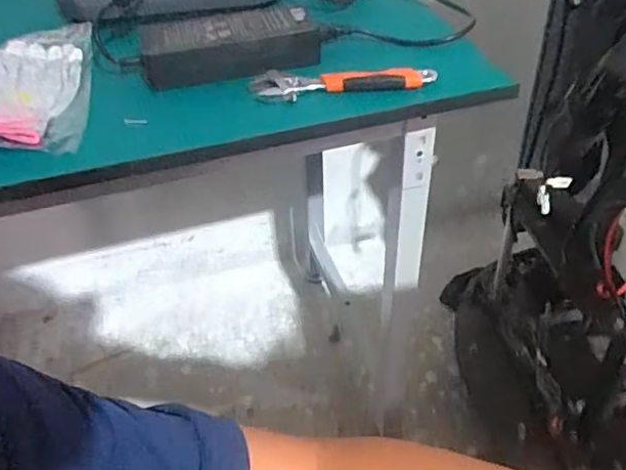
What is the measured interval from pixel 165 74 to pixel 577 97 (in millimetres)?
475

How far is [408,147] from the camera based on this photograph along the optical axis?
27.33 inches

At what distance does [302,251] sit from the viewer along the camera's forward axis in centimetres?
140.6

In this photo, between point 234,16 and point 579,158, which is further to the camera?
point 579,158

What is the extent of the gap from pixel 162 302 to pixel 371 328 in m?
0.494

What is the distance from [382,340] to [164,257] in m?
0.532

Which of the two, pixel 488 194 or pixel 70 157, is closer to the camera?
pixel 70 157

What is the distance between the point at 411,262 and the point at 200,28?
399 millimetres

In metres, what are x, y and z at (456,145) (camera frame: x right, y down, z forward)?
(0.353, -0.219, 1.479)

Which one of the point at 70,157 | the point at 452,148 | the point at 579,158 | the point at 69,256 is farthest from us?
the point at 452,148

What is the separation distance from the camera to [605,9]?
0.632 meters

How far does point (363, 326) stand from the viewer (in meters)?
1.304

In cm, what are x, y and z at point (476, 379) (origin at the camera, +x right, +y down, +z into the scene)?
(30.5, 27.0, 113.3)

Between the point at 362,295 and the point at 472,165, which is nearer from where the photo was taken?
the point at 362,295

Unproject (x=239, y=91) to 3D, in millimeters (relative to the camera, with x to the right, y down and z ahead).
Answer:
(-74, -145, 609)

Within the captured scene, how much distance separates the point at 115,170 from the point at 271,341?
828 millimetres

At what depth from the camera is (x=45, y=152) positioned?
544mm

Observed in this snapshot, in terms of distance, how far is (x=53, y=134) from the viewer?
565mm

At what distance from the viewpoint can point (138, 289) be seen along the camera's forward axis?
1410 mm

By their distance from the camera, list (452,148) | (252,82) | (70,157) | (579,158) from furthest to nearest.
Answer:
(452,148)
(579,158)
(252,82)
(70,157)

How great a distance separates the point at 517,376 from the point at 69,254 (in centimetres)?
91.6

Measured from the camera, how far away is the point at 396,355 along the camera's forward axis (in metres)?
1.262

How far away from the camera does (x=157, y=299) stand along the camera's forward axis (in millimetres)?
1416
